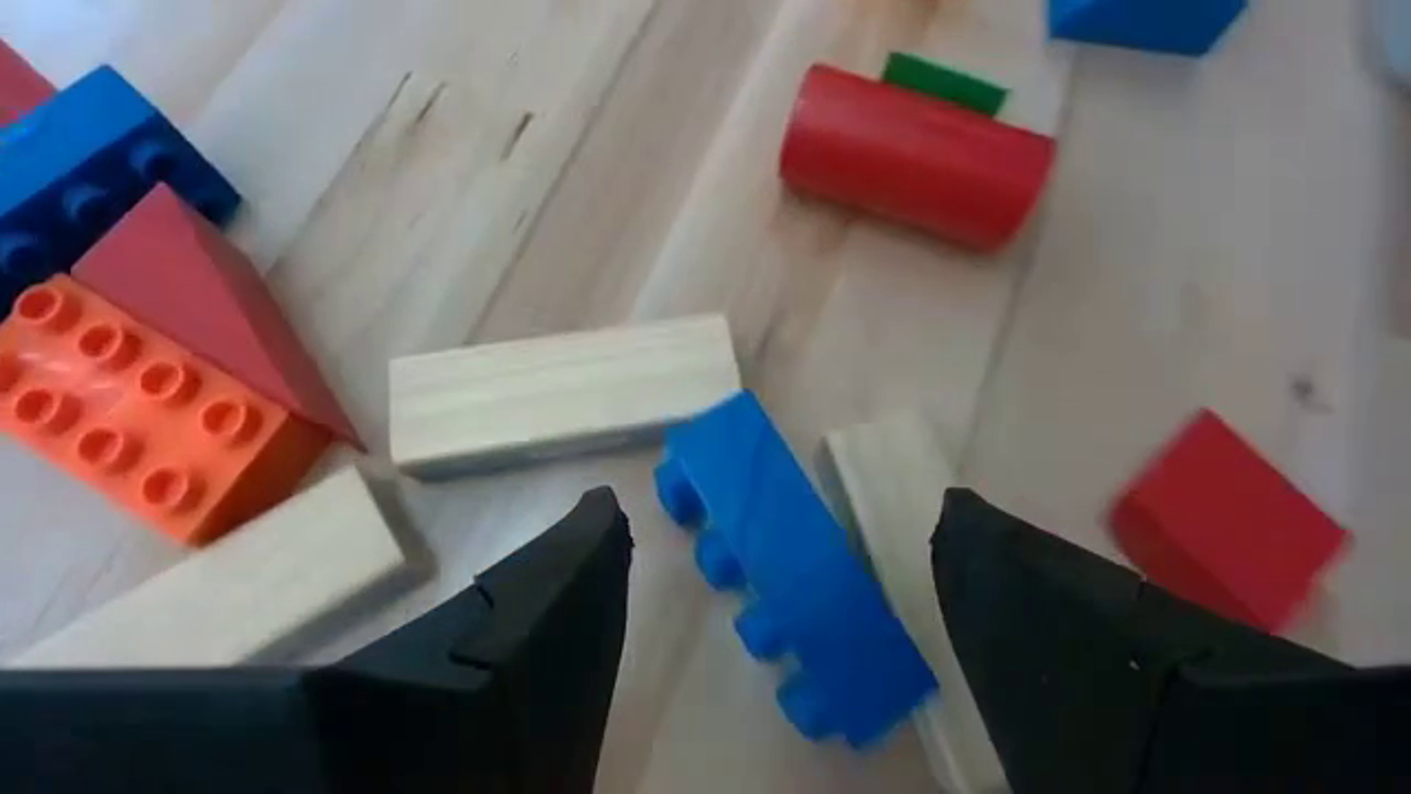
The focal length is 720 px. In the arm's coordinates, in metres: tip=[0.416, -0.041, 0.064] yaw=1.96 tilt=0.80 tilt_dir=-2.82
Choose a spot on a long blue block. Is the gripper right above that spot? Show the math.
Long blue block: at (733, 484)
Spot straight below the gripper: (761, 559)
Offset right in the picture ~ -0.005 m
Offset up in the picture ~ 0.014 m
Picture right, in the arm's axes = (cos(yaw), sin(yaw)) = (cos(1.96), sin(1.96)) = (-0.379, 0.925)
Picture up, in the arm's axes = (-sin(yaw), cos(yaw)) = (-0.925, -0.379)
Move = offset right * picture right + offset up * picture up = -0.005 * (-0.379, 0.925) + 0.014 * (-0.925, -0.379) = (-0.011, -0.010) m
Target = tip + move = (0.416, -0.041) + (-0.011, -0.010) = (0.405, -0.051) m
Length of the move = sqrt((-0.011)**2 + (-0.010)**2) = 0.015 m
Lined up (within 0.02 m)? 0.015 < 0.02, so yes
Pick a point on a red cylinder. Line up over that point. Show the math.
Red cylinder: at (894, 153)
Spot straight below the gripper: (761, 559)
Offset right in the picture ~ 0.034 m
Offset up in the picture ~ 0.097 m
Picture right, in the arm's axes = (cos(yaw), sin(yaw)) = (cos(1.96), sin(1.96)) = (-0.379, 0.925)
Picture up, in the arm's axes = (-sin(yaw), cos(yaw)) = (-0.925, -0.379)
Move = offset right * picture right + offset up * picture up = 0.034 * (-0.379, 0.925) + 0.097 * (-0.925, -0.379) = (-0.103, -0.005) m
Target = tip + move = (0.416, -0.041) + (-0.103, -0.005) = (0.313, -0.046) m
Length of the move = sqrt((-0.103)**2 + (-0.005)**2) = 0.103 m
Already lined up (within 0.02 m)? 0.103 >= 0.02, so no
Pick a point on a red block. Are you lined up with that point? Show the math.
Red block: at (1222, 530)
Spot straight below the gripper: (761, 559)
Offset right in the picture ~ 0.098 m
Offset up in the picture ~ 0.010 m
Picture right, in the arm's axes = (cos(yaw), sin(yaw)) = (cos(1.96), sin(1.96)) = (-0.379, 0.925)
Picture up, in the arm's axes = (-sin(yaw), cos(yaw)) = (-0.925, -0.379)
Move = offset right * picture right + offset up * picture up = 0.098 * (-0.379, 0.925) + 0.010 * (-0.925, -0.379) = (-0.046, 0.087) m
Target = tip + move = (0.416, -0.041) + (-0.046, 0.087) = (0.370, 0.046) m
Length of the move = sqrt((-0.046)**2 + 0.087**2) = 0.098 m
Lined up (within 0.02 m)? 0.098 >= 0.02, so no
